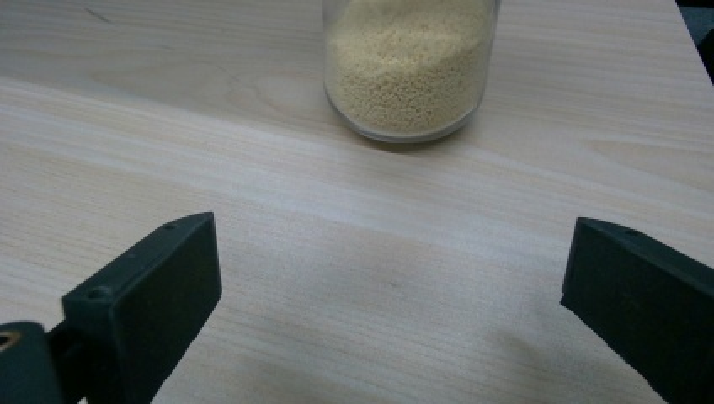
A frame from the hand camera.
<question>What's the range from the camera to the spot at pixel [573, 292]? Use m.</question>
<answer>0.096</answer>
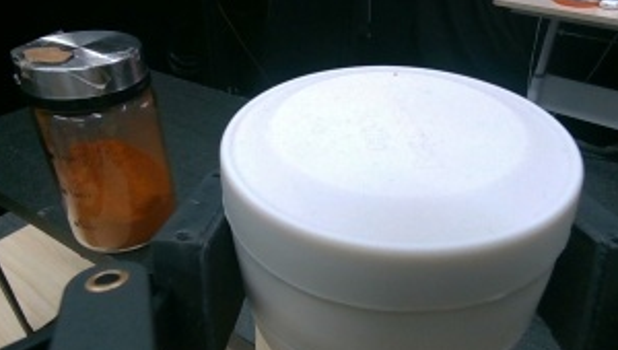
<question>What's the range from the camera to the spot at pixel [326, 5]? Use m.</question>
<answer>1.699</answer>
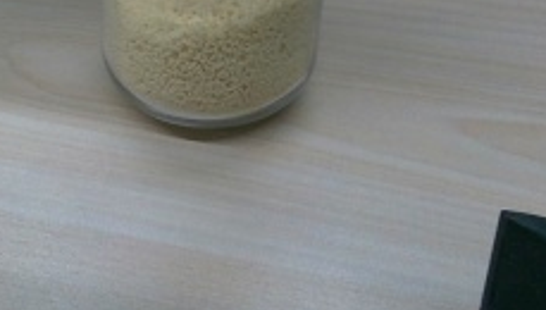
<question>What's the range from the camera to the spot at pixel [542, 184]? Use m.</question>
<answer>0.226</answer>
